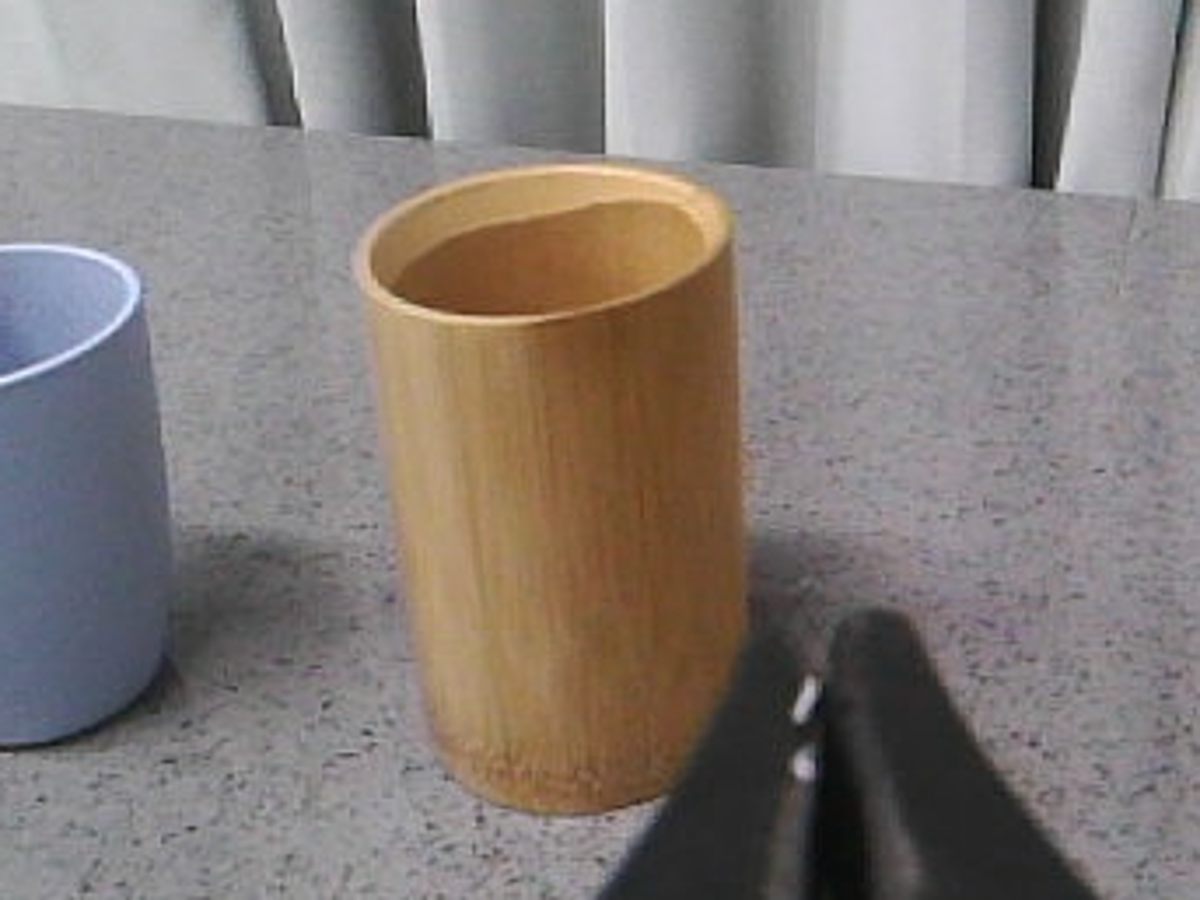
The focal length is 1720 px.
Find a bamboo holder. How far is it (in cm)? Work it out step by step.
Location: (603, 516)
Edges: (537, 170), (582, 810)
Size in pixels = √((582 - 537)² + (810 - 170)²) = 642 px
True size ≈ 14.6 cm
Depth = focal length × true size / size in pixels = 1720 × 14.6 / 642 = 39.1 cm
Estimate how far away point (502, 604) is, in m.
0.366
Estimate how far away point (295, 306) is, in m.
0.626
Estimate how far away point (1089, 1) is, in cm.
67.8
